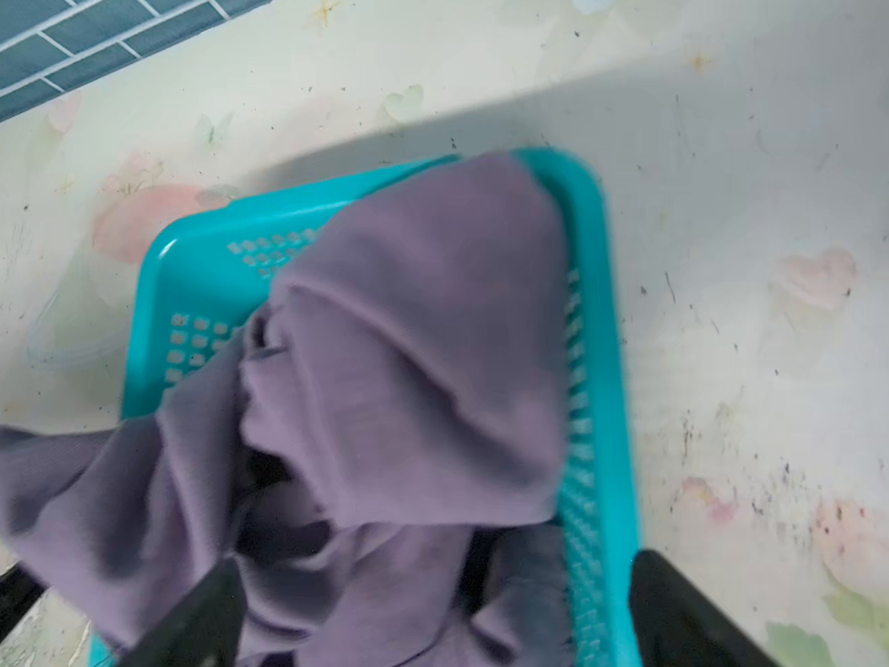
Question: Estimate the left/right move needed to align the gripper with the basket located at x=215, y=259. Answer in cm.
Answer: From here, 13.5 centimetres left.

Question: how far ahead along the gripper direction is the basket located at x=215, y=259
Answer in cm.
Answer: 21.6 centimetres or so.

